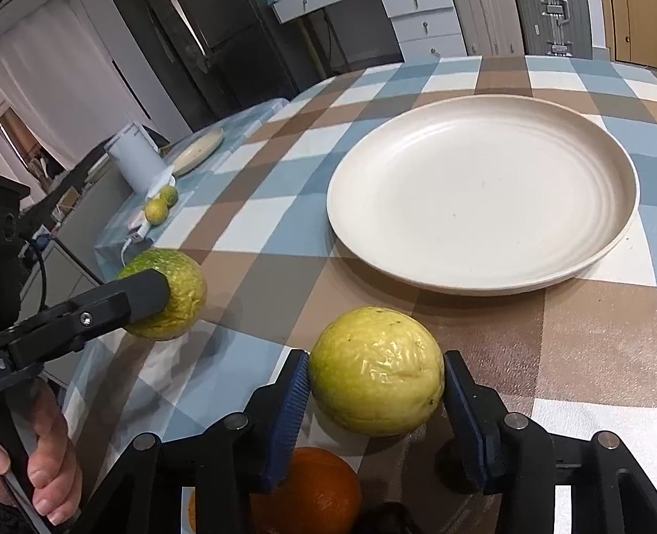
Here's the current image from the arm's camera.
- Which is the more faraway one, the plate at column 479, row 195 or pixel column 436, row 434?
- the plate at column 479, row 195
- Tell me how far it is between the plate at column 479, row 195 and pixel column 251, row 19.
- 204.0 cm
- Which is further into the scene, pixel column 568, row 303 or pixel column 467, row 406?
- pixel column 568, row 303
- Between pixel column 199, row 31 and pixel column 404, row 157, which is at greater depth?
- pixel column 199, row 31
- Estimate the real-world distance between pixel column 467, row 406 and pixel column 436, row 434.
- 4.9 cm
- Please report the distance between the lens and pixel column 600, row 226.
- 12.8 cm
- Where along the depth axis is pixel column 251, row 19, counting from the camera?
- 149.5 cm
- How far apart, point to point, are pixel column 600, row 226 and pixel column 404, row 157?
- 15.4 cm
